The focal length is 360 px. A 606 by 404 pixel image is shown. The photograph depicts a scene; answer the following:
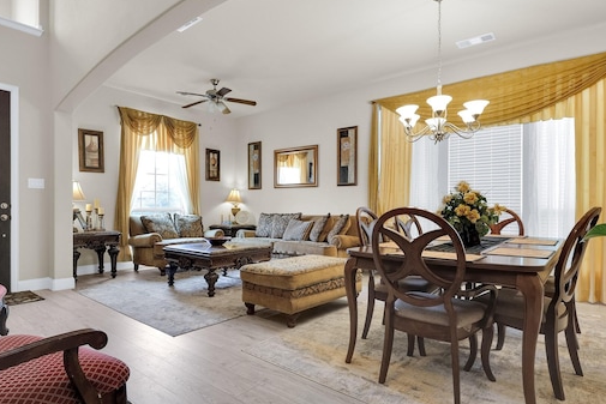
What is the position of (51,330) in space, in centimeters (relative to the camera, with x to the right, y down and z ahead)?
(-205, 105, 280)

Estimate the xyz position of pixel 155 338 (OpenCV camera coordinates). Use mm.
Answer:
(-1134, 1050, 2675)

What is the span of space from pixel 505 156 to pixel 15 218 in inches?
230

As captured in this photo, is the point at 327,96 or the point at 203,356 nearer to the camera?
the point at 203,356

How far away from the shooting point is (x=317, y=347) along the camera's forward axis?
2.56 m

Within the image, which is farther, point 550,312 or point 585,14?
point 585,14

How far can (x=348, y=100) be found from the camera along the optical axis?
5859 millimetres

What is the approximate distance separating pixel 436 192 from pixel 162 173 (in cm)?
458

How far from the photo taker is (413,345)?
95.3 inches

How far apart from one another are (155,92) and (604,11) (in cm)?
586

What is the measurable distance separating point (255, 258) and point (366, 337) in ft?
6.51

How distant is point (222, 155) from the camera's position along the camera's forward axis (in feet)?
23.9

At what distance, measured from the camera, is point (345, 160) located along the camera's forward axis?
19.3 feet

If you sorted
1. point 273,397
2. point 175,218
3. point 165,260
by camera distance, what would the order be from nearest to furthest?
point 273,397, point 165,260, point 175,218

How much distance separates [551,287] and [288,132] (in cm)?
508

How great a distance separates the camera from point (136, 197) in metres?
5.95

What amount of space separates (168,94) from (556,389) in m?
6.12

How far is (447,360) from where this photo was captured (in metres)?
2.37

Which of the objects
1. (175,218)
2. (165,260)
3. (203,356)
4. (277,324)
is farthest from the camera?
(175,218)

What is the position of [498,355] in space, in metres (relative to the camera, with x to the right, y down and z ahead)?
(1.34, 1.06, 2.49)

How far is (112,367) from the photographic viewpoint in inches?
46.7

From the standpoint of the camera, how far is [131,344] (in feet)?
8.38

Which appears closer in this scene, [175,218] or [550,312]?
[550,312]
